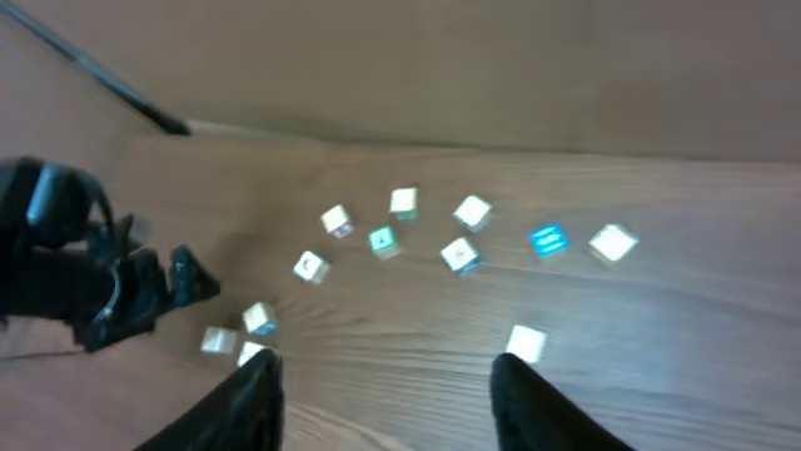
Suppose the image were accidentally flipped top-to-bottom. On which side of centre would the blue-topped cube at (548, 239) then be, left or right? Right.
If I rotate the picture 270 degrees clockwise, is the gripper above or below the blue-topped cube at (548, 239)? Below.
Which gripper side, right or left, should face away from the small picture cube at (471, 213) for a sideways push, as the camera sees it? Left.
